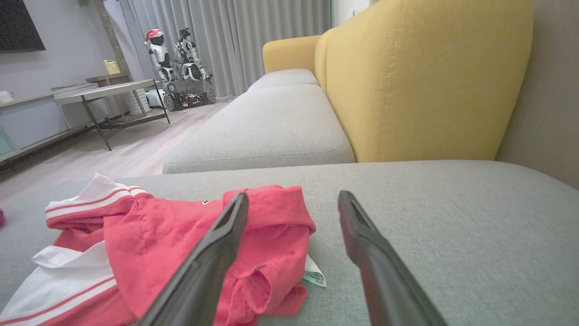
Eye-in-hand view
> Depth estimate for the point at x=150, y=57, please. Measure in millimetres.
3412
> What's the z-distance of the point at x=265, y=105 from the camera in millimetres?
941
> Which is further off, the point at x=280, y=218 or the point at x=201, y=108?
point at x=201, y=108
> For this image, is the camera closer to the point at x=339, y=124 or not, when compared with the point at x=504, y=116?
No
> distance from the point at x=273, y=136 to the point at x=280, y=218 in millimetres?
480
